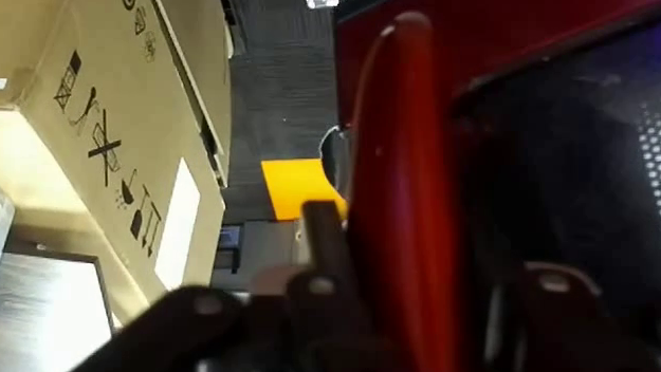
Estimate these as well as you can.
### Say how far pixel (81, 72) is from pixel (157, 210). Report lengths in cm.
About 31.7 centimeters

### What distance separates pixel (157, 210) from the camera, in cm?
About 117.8 centimeters

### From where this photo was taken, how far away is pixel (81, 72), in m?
About 0.917 meters

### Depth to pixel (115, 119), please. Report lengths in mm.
About 1015 millimeters

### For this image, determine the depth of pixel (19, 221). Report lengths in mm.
About 961 millimeters

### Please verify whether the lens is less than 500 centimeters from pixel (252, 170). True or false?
True

